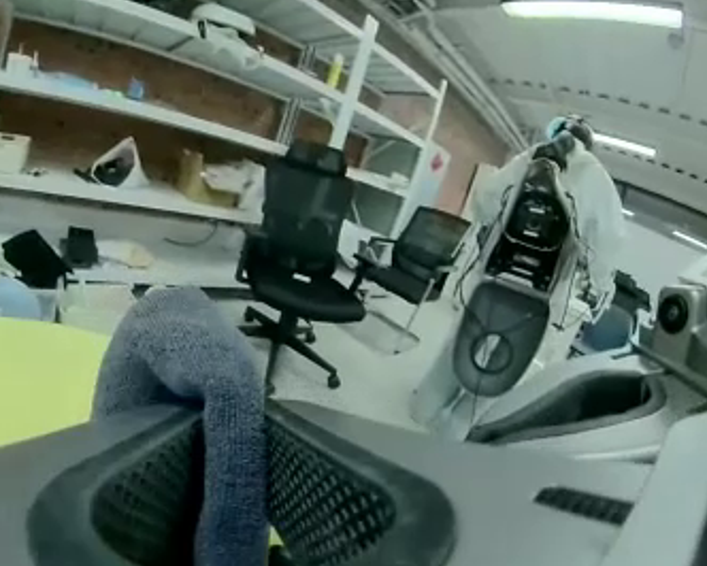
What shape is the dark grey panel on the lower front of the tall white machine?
Rounded, like a shield

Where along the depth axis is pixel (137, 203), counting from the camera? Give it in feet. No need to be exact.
4

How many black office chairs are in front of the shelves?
Two

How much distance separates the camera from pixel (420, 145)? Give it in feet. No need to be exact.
9

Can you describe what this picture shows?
A tilted view of a workshop or lab with white shelves along a brick wall, black office chairs, a tall white machine with dark parts, and a blue-grey cloth draped over something grey in the foreground.

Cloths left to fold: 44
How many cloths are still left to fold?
44 cloths

